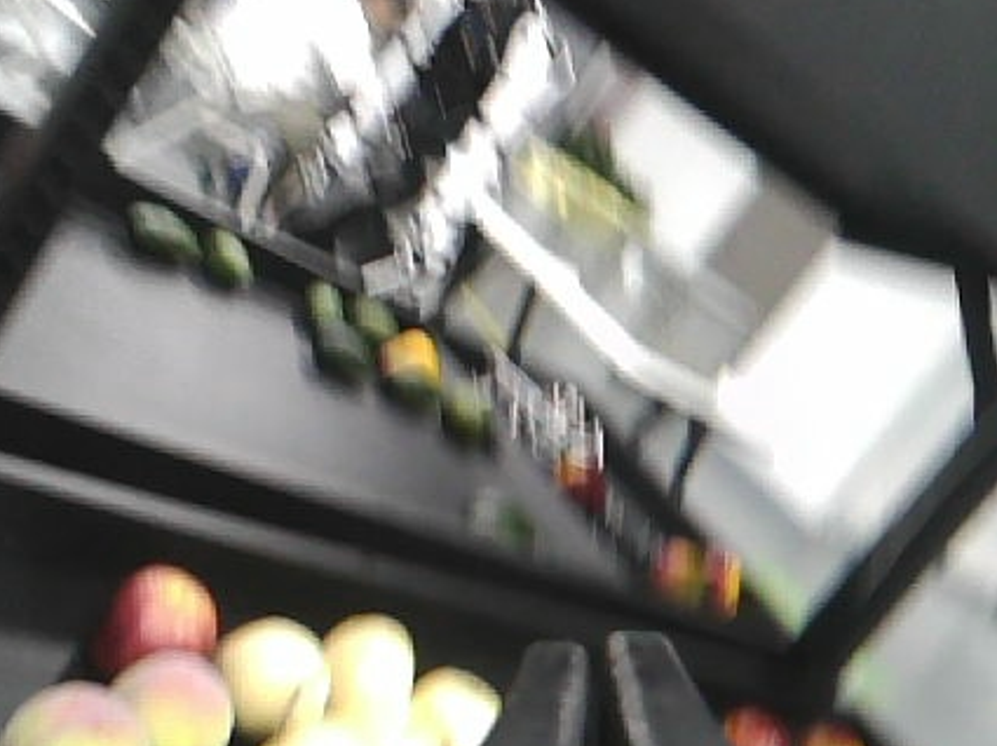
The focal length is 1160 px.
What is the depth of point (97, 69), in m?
0.70
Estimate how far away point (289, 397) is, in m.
1.38
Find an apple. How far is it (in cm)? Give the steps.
Location: (163, 606)
Edges: (140, 570), (158, 648)
Apparent size = sqrt((158 - 140)^2 + (648 - 570)^2) = 80 px
Actual size ≈ 5.6 cm
Depth = focal length * actual size / apparent size = 1160 * 5.6 / 80 = 81.2 cm
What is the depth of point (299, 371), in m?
1.47
